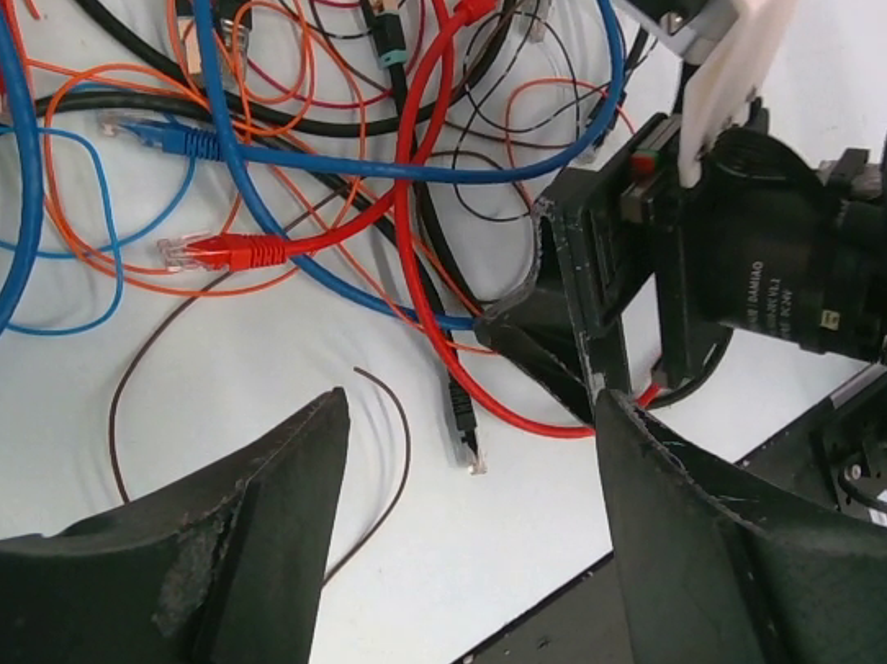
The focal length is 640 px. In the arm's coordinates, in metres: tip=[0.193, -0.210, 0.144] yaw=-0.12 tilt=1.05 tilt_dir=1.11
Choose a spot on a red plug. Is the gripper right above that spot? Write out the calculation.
Red plug: pixel (480, 0)
Spot straight below the gripper: (312, 393)
Offset right in the picture ≈ 0.071 m
Offset up in the picture ≈ 0.181 m
Picture right, in the arm's axes = (cos(yaw), sin(yaw)) = (cos(-0.12), sin(-0.12)) = (0.993, -0.120)
Picture up, in the arm's axes = (-sin(yaw), cos(yaw)) = (0.120, 0.993)
Move = offset right * picture right + offset up * picture up = 0.071 * (0.993, -0.120) + 0.181 * (0.120, 0.993) = (0.092, 0.171) m
Goal = tip + move = (0.193, -0.210) + (0.092, 0.171) = (0.285, -0.039) m
Length of the move = sqrt(0.092^2 + 0.171^2) = 0.194 m
Lined up (within 0.02 m)? 0.194 >= 0.02, so no
